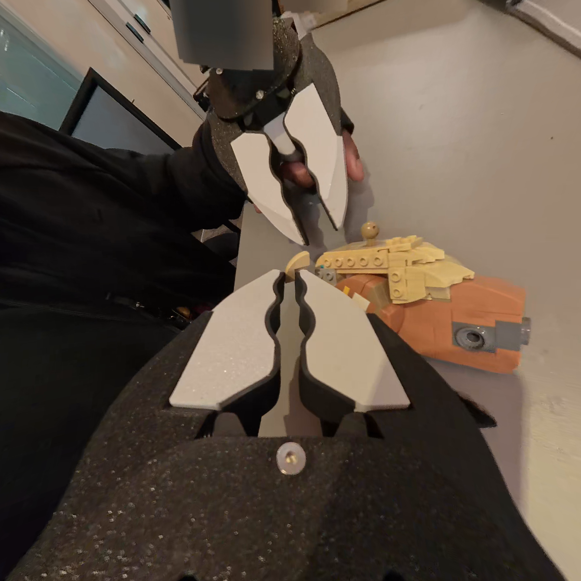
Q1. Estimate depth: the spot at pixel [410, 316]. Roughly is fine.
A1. Approximately 13 centimeters

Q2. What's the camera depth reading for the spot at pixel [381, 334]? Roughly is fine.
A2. Approximately 9 centimeters

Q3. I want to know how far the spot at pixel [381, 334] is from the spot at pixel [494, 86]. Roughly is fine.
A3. Approximately 23 centimeters

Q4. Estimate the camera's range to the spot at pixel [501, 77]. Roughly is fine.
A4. Approximately 18 centimeters

